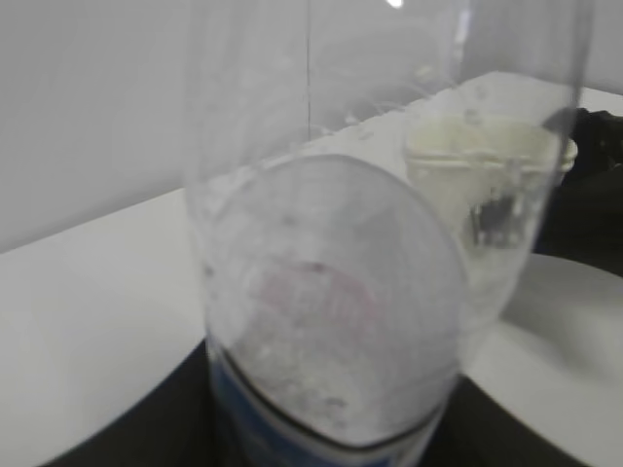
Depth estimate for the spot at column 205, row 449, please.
8.2 centimetres
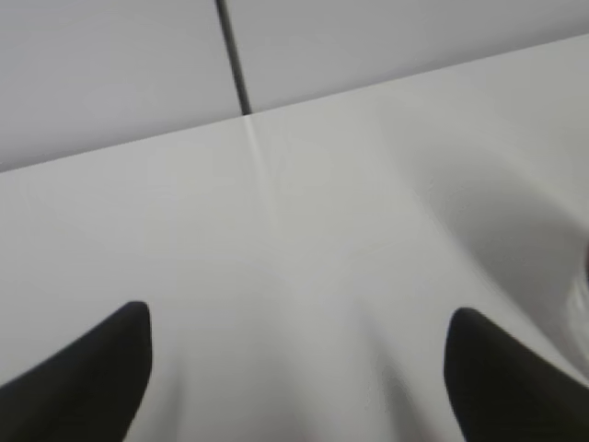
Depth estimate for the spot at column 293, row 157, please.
33.7 centimetres
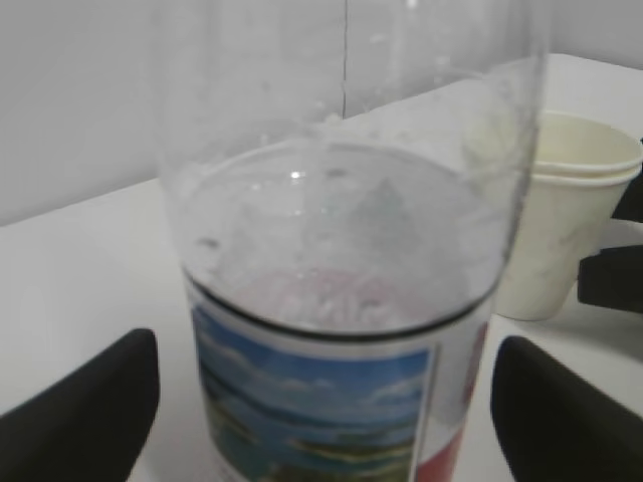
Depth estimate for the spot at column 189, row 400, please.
19.7 centimetres
